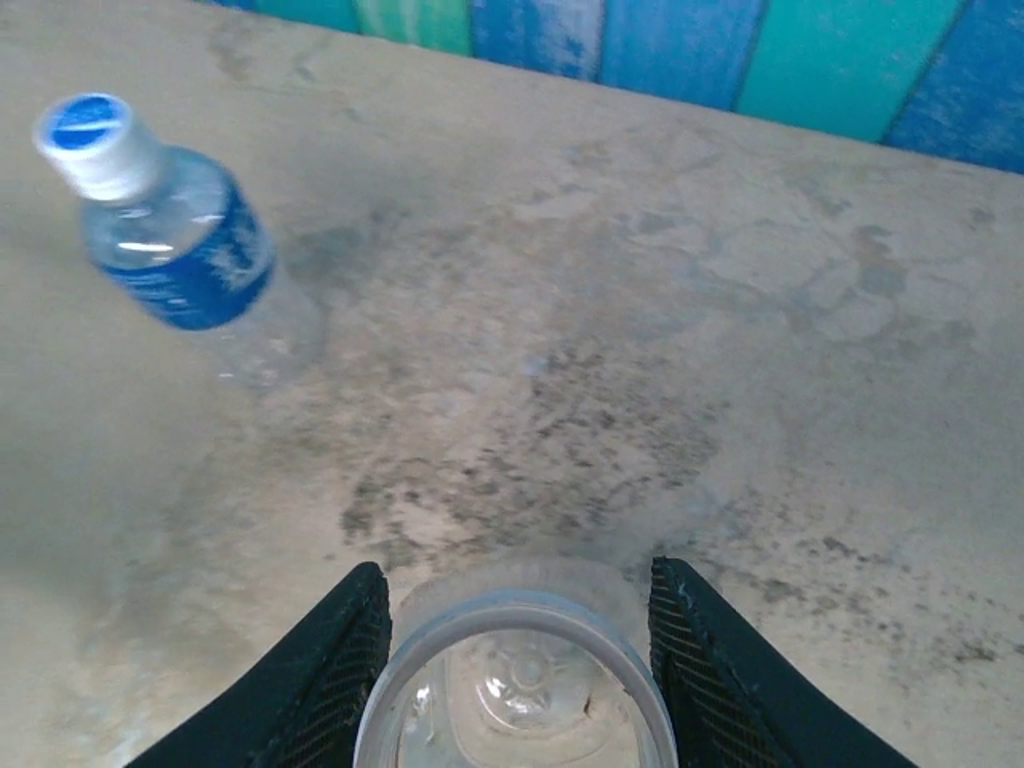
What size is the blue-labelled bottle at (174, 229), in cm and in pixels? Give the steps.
Real size: about 16.0 cm
Edge pixels: (43, 115), (317, 354)
Size in pixels = sqrt((317 - 43)^2 + (354 - 115)^2) = 364 px
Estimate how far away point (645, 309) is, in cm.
34.5
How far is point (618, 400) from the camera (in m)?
0.32
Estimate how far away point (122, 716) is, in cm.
27.8
